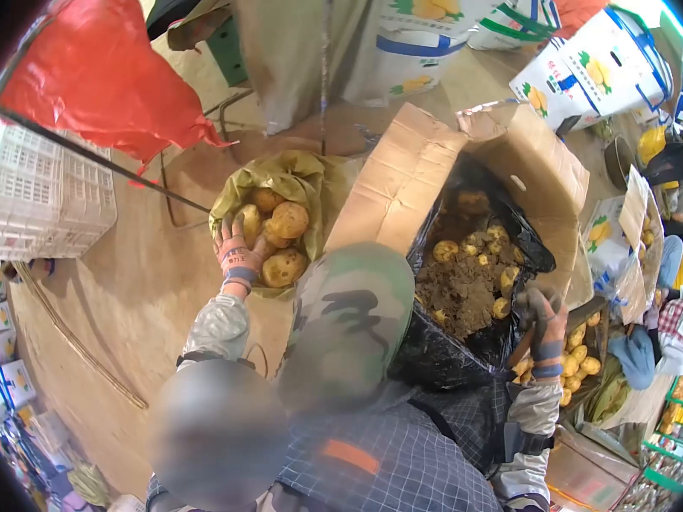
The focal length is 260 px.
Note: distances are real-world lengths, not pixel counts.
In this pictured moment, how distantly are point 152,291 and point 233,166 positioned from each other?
497 mm

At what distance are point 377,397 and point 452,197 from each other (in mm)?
532

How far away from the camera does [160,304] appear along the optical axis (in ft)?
2.35

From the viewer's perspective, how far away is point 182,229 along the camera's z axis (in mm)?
738

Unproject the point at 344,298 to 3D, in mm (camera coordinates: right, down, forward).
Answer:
(3, 48, 295)

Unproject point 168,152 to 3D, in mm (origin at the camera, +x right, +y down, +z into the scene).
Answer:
(-633, -376, 747)

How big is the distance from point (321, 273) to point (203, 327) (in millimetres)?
239

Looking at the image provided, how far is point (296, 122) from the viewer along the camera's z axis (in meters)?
0.70

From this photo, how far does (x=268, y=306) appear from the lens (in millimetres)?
697

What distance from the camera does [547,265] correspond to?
51.5 cm

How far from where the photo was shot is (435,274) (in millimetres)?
640

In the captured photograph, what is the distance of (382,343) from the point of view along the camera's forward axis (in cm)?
30.7

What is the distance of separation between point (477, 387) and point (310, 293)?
0.41 m

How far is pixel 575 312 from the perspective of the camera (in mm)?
664

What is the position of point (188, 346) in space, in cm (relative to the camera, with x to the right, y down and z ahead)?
(-24.9, 14.3, 35.6)

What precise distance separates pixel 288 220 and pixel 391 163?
0.25 meters

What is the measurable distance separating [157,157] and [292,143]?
523 mm

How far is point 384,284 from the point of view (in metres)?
0.28
